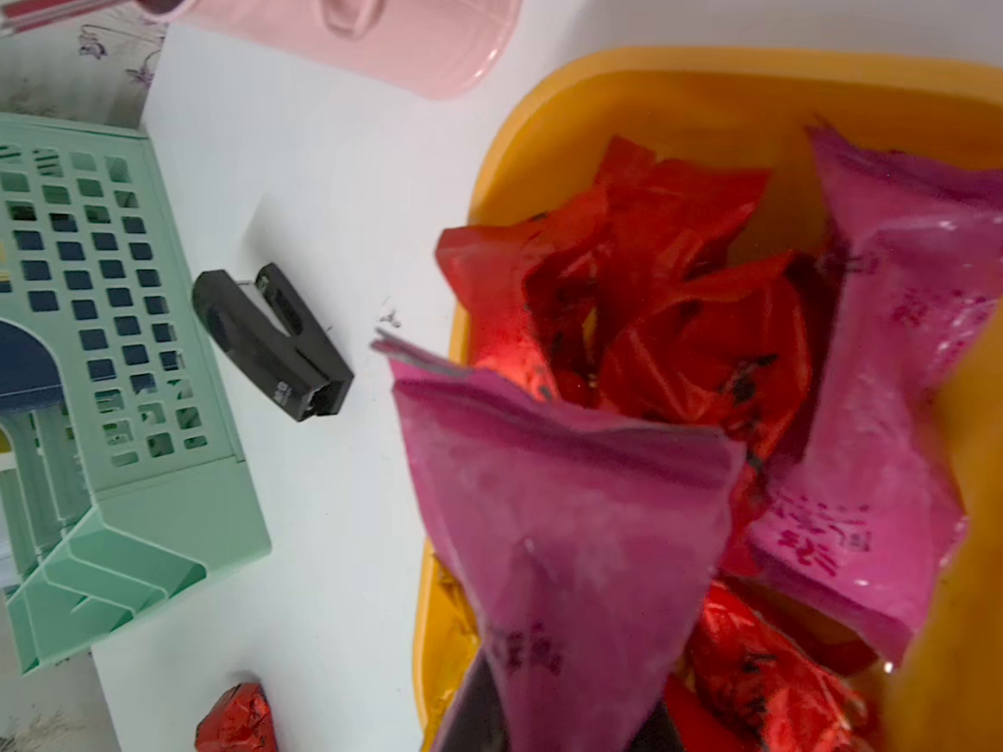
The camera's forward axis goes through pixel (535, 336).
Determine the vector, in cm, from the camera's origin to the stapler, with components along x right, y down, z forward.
(-14.9, 0.4, 31.3)

